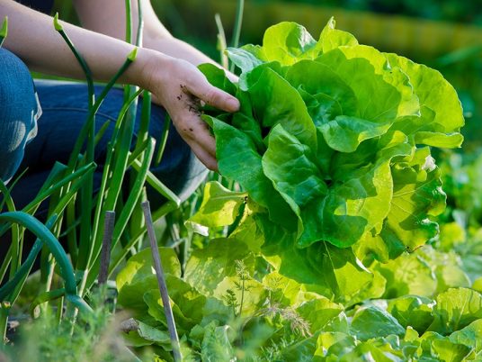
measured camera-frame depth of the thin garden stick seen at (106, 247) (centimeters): 154.8
